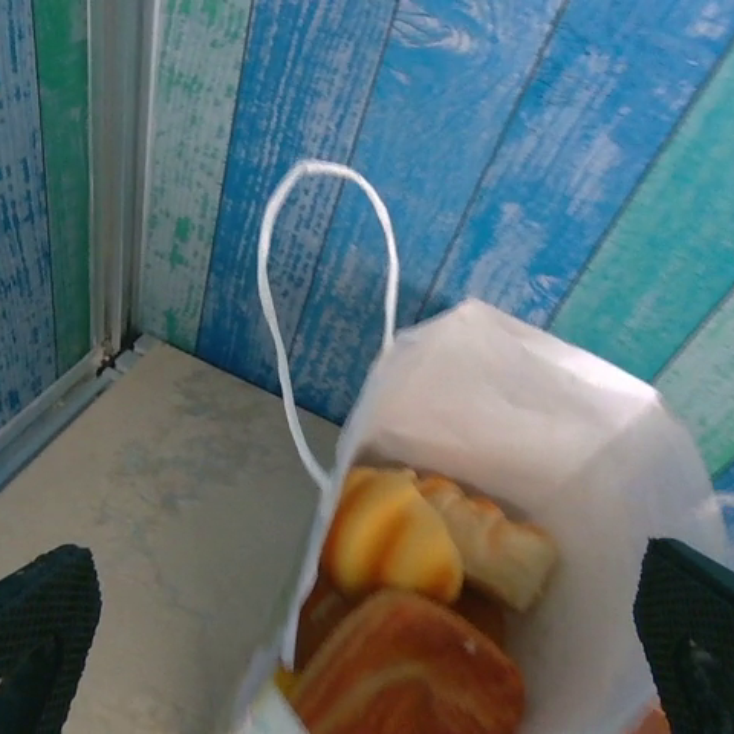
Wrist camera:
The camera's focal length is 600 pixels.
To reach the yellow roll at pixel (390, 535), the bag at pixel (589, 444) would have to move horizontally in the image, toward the left.
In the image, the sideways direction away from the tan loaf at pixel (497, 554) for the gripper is left.
